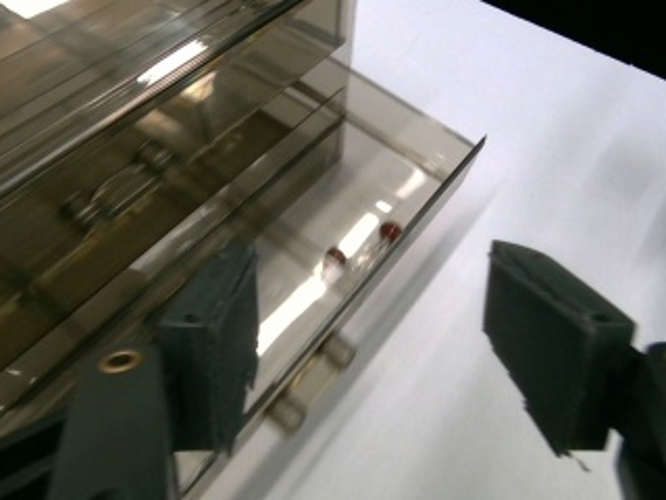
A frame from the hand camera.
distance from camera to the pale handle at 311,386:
14 centimetres
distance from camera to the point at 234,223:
19 centimetres
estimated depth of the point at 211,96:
14 centimetres
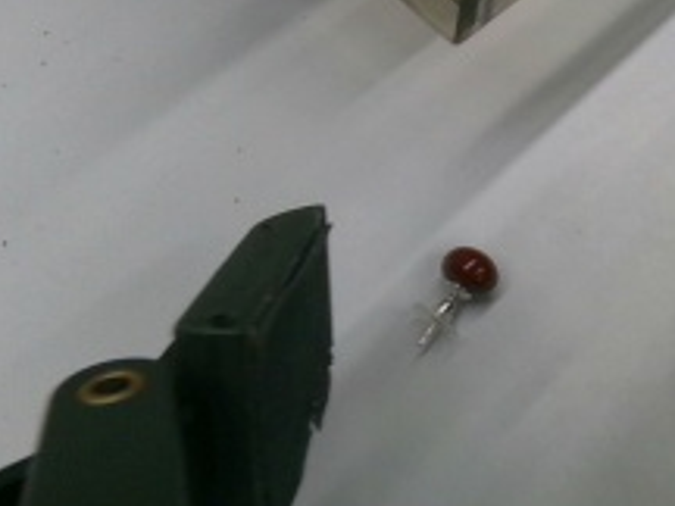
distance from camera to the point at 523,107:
15 centimetres
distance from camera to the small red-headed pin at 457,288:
13 centimetres
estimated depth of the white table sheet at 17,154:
16 centimetres
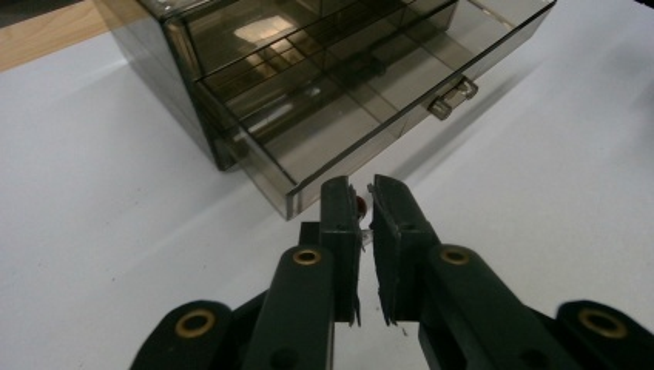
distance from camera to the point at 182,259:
18 centimetres
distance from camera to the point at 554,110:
26 centimetres
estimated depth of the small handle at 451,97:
19 centimetres
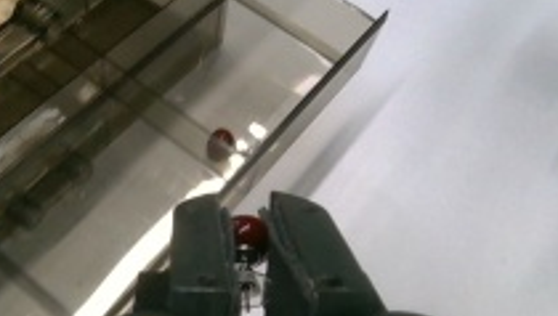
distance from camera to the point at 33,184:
20 centimetres
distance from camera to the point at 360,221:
24 centimetres
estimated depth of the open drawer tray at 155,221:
22 centimetres
